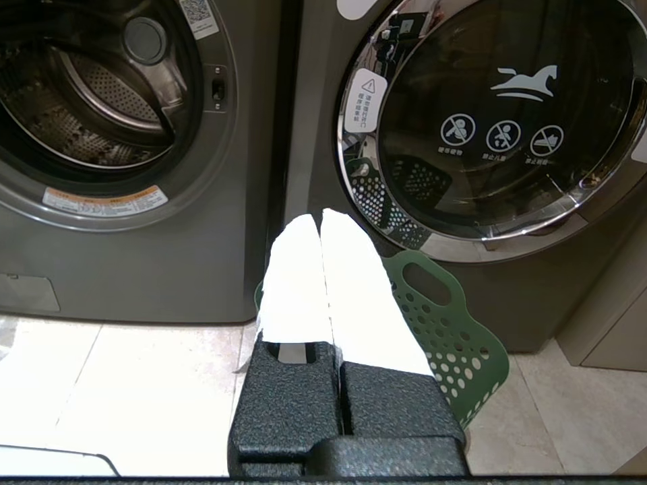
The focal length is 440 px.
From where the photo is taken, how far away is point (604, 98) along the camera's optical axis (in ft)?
2.38

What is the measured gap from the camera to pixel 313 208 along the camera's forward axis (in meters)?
0.81

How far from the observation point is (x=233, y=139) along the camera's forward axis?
758 millimetres

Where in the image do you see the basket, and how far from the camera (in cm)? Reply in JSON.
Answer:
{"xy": [456, 323], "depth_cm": 79.4}

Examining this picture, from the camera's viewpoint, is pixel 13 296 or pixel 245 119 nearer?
pixel 245 119

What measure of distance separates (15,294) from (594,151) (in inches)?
46.92

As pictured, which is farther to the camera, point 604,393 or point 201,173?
point 604,393

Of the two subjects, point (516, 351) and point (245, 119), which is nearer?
point (245, 119)

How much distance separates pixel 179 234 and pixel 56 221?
24.1cm

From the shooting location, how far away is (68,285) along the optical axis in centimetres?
92.8

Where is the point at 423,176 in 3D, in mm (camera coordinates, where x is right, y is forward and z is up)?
(172, 786, 114)

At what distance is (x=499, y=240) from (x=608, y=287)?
0.35 meters

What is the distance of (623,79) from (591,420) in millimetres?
725

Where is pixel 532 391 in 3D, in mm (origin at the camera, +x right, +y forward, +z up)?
(478, 1057, -345)

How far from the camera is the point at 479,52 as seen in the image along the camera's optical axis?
2.182 ft

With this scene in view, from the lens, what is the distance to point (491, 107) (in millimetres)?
719

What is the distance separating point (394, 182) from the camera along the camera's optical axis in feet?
2.58

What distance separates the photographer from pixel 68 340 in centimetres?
96.7
